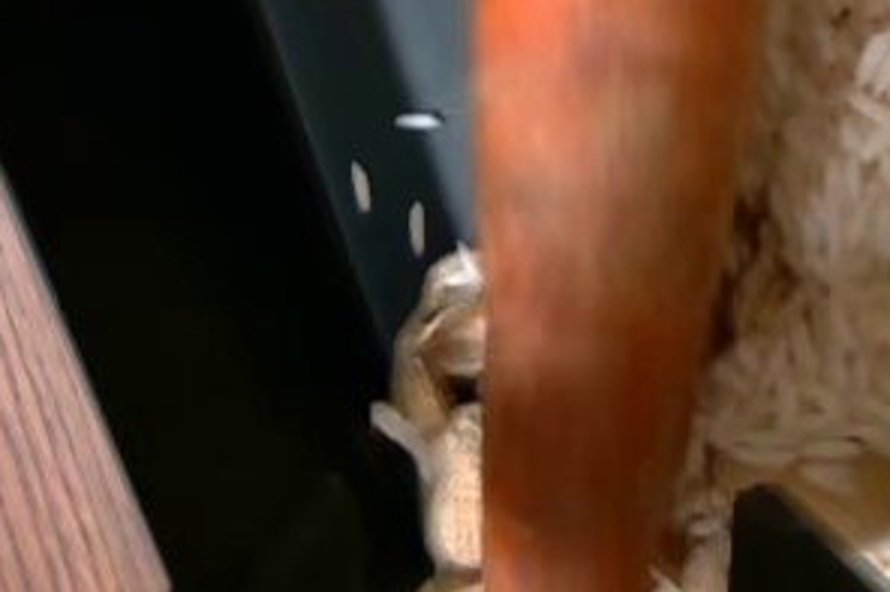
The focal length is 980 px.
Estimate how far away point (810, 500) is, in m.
0.105
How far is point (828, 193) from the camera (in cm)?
10.5
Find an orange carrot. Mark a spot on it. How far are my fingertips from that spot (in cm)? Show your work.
Where the fingertips would meet: pixel (534, 526), depth ≈ 9.5 cm
Orange carrot: pixel (602, 208), depth ≈ 9.1 cm
Ahead = object depth − fingertip depth = 9.1 − 9.5 = -0.4 cm
Right of the fingertips ≈ 0.6 cm
Down from the fingertips ≈ -3.1 cm
Straight-line distance = √(ahead² + right² + down²) = √((-0.4)² + 0.6² + (-3.1)²) = 3.2 cm
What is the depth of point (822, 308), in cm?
10.4
